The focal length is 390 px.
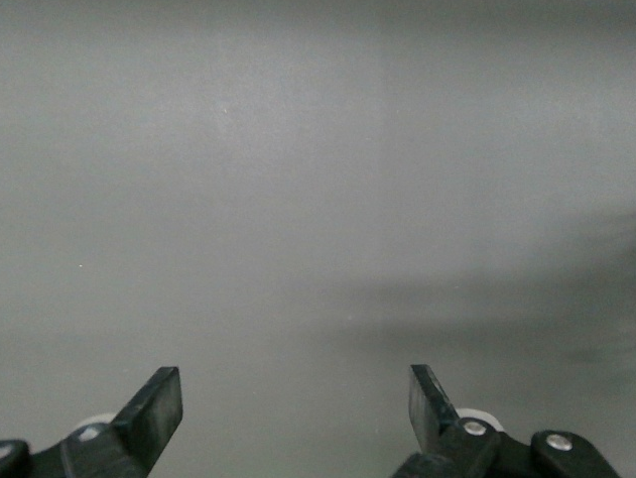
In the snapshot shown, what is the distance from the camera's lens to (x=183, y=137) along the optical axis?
527mm

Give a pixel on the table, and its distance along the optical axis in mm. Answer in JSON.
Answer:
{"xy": [295, 401], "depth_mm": 579}

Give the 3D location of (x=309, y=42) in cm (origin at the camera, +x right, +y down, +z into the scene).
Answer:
(-1.0, -25.4, 50.7)

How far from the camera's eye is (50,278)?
558 mm

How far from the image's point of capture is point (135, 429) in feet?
0.38

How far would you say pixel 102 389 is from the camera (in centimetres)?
58.2

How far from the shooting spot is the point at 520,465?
0.317 feet

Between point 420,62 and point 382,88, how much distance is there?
0.06m

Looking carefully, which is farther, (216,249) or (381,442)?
(381,442)

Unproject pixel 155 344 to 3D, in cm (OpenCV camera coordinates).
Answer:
(-23.8, 15.5, 57.0)

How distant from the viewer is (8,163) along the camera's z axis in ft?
1.76

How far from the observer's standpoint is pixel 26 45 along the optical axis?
1.684ft

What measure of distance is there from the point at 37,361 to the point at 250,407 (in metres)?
0.32

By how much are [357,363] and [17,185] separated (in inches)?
21.24

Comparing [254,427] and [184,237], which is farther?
[254,427]

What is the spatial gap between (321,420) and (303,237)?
10.96 inches

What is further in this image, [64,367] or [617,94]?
[64,367]

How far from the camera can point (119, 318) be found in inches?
22.25
